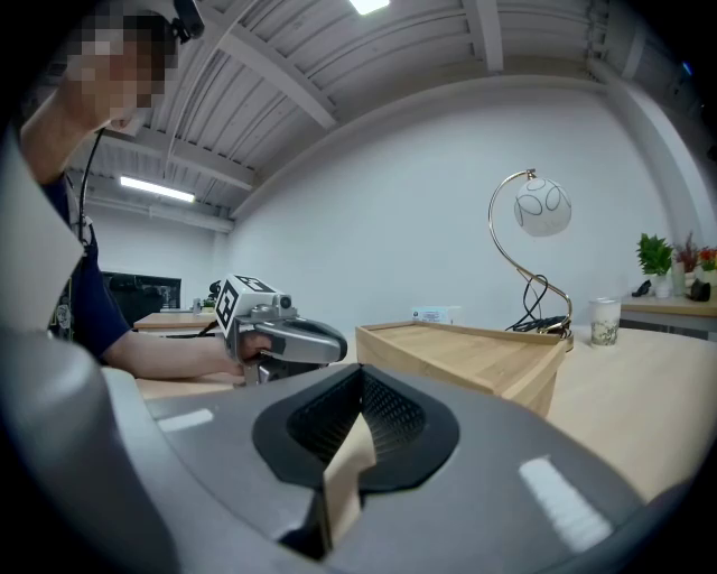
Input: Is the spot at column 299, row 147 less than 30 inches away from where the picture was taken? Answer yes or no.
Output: No.
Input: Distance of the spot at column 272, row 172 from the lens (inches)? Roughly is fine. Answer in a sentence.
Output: The z-distance from the camera to the spot at column 272, row 172 is 71 inches.
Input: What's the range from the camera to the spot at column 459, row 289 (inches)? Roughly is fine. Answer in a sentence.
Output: From where the picture was taken, the spot at column 459, row 289 is about 36 inches away.
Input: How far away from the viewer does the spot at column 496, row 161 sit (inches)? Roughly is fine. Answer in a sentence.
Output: The camera sees the spot at column 496, row 161 at a depth of 30 inches.
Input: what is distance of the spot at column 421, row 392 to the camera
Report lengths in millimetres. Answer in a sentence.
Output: The estimated depth of the spot at column 421, row 392 from the camera is 65 millimetres.
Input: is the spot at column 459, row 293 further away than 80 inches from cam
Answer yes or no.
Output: No.
